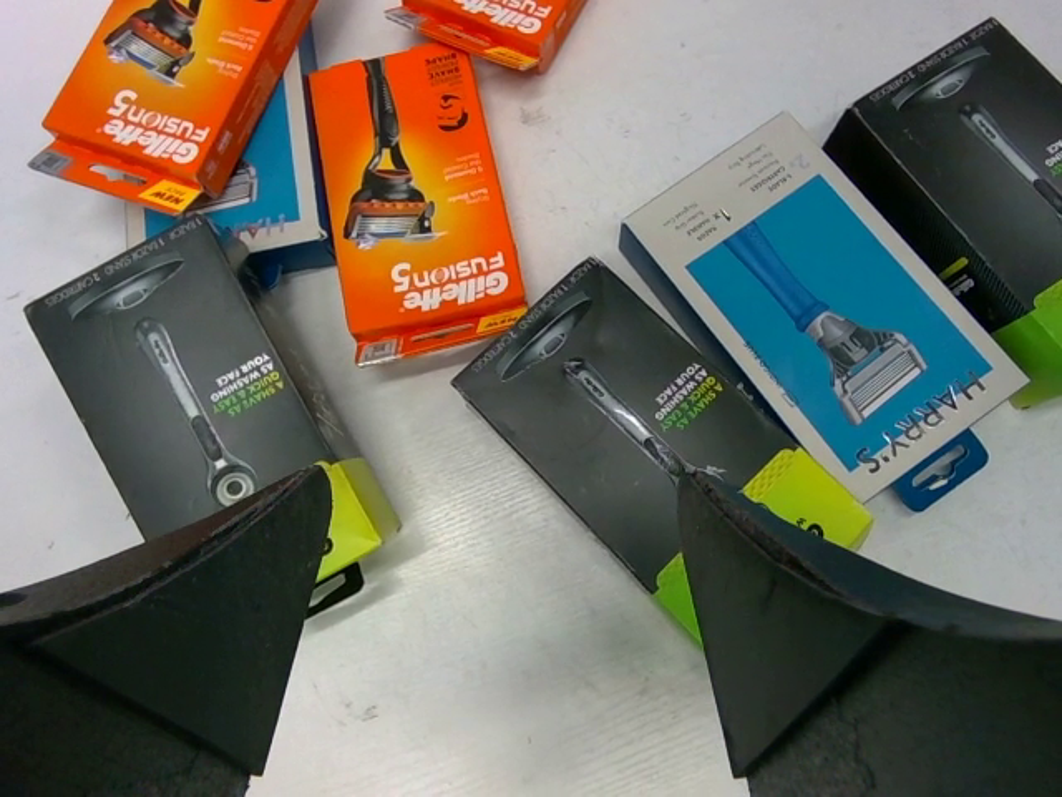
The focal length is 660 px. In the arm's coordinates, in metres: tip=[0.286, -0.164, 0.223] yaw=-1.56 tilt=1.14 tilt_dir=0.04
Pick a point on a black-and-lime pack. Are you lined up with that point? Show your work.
Black-and-lime pack: pixel (599, 394)
Spot straight below the gripper: (542, 534)
Error right in the picture ~ 0.029 m
Error up in the picture ~ 0.063 m
Picture right, in the arm's axes = (cos(yaw), sin(yaw)) = (cos(-1.56), sin(-1.56)) = (0.011, -1.000)
Picture up, in the arm's axes = (-sin(yaw), cos(yaw)) = (1.000, 0.011)
Move = error right * picture right + error up * picture up = 0.029 * (0.011, -1.000) + 0.063 * (1.000, 0.011) = (0.063, -0.028) m
Target = tip + move = (0.286, -0.164) + (0.063, -0.028) = (0.349, -0.192) m
Distance to move = sqrt(0.063**2 + (-0.028)**2) = 0.069 m
Lined up (within 0.02 m)? 0.069 >= 0.02, so no
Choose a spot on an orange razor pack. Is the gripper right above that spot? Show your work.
Orange razor pack: pixel (518, 34)
Spot straight below the gripper: (542, 534)
Error right in the picture ~ -0.016 m
Error up in the picture ~ 0.289 m
Picture right, in the arm's axes = (cos(yaw), sin(yaw)) = (cos(-1.56), sin(-1.56)) = (0.011, -1.000)
Picture up, in the arm's axes = (-sin(yaw), cos(yaw)) = (1.000, 0.011)
Move = error right * picture right + error up * picture up = -0.016 * (0.011, -1.000) + 0.289 * (1.000, 0.011) = (0.289, 0.019) m
Target = tip + move = (0.286, -0.164) + (0.289, 0.019) = (0.575, -0.145) m
Distance to move = sqrt(0.289**2 + 0.019**2) = 0.290 m
Lined up (within 0.02 m)? 0.290 >= 0.02, so no
